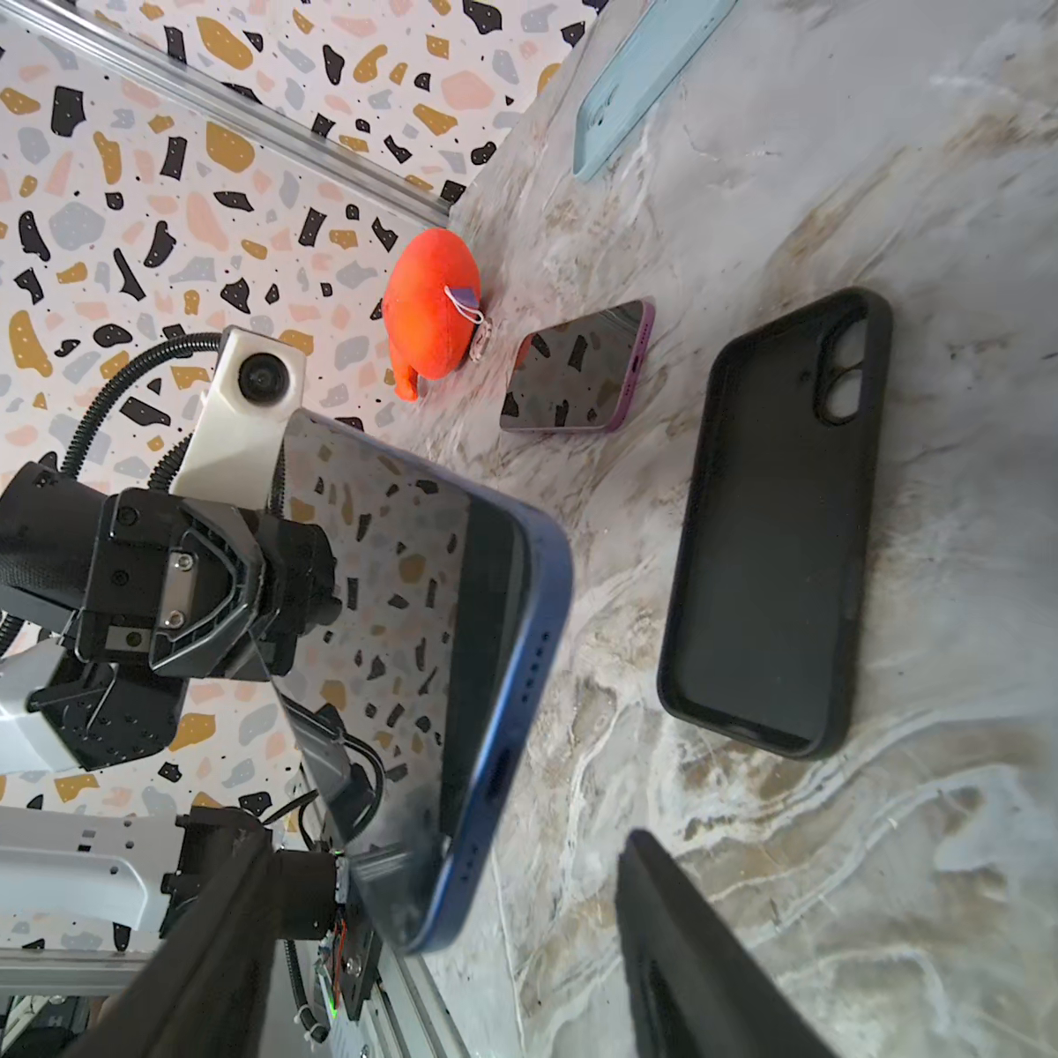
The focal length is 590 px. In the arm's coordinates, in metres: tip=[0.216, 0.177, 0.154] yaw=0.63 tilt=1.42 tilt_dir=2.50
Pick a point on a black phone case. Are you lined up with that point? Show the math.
Black phone case: pixel (769, 585)
Going straight down, the gripper lands at: (969, 947)
Error right in the image ≈ -0.005 m
Error up in the image ≈ 0.105 m
Image right, in the arm's axes = (cos(yaw), sin(yaw)) = (cos(0.63), sin(0.63)) = (0.808, 0.589)
Image up, in the arm's axes = (-sin(yaw), cos(yaw)) = (-0.589, 0.808)
Move = error right × image right + error up × image up = -0.005 × (0.808, 0.589) + 0.105 × (-0.589, 0.808) = (-0.066, 0.082) m
Goal = tip + move = (0.216, 0.177) + (-0.066, 0.082) = (0.150, 0.259) m
Distance to move = √((-0.066)² + 0.082²) = 0.105 m
Lined up (within 0.02 m)? 0.105 ≥ 0.02, so no
